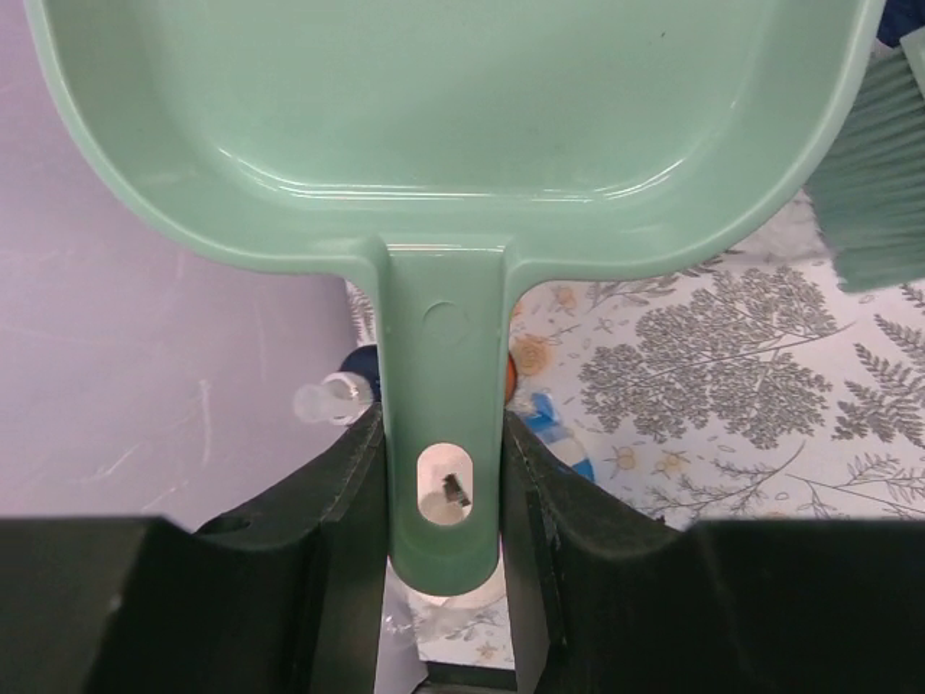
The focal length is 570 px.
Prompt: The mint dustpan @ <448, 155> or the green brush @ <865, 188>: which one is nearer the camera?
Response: The mint dustpan.

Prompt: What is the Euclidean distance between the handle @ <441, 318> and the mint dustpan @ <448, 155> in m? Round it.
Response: About 0.04 meters.

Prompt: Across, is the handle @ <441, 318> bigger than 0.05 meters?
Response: No.

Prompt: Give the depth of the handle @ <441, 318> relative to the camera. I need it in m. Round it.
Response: About 0.11 meters.

